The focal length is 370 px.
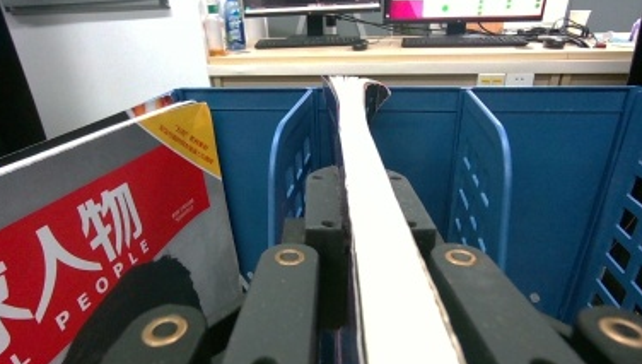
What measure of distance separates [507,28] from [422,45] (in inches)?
17.32

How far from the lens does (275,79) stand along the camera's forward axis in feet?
4.30

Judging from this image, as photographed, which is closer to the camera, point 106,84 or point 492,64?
point 492,64

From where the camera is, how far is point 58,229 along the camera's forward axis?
0.441 ft

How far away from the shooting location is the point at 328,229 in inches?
3.11

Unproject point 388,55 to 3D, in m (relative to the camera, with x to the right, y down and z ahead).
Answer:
(0.229, -0.429, 1.248)

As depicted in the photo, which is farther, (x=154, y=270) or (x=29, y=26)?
(x=29, y=26)

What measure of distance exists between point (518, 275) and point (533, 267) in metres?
0.01

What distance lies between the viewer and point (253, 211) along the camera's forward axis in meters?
0.25

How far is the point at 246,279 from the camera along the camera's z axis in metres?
0.28

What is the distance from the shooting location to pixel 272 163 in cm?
13.8

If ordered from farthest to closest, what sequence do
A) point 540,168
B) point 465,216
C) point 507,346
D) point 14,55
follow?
point 14,55
point 540,168
point 465,216
point 507,346

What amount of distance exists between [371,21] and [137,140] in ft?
5.52

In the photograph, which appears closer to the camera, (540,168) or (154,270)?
(154,270)

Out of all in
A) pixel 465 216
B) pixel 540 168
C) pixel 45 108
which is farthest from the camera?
pixel 45 108

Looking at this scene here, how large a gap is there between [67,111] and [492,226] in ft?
5.72

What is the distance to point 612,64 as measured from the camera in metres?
1.12

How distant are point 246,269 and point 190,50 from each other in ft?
4.04

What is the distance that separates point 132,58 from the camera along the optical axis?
1.34 metres

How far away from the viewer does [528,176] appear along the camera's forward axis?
0.21 metres

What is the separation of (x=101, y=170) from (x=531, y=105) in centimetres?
20.9

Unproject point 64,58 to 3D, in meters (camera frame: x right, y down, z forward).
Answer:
(-0.965, -0.462, 1.374)

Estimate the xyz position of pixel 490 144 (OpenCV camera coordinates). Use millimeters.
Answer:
(66, -15, 144)
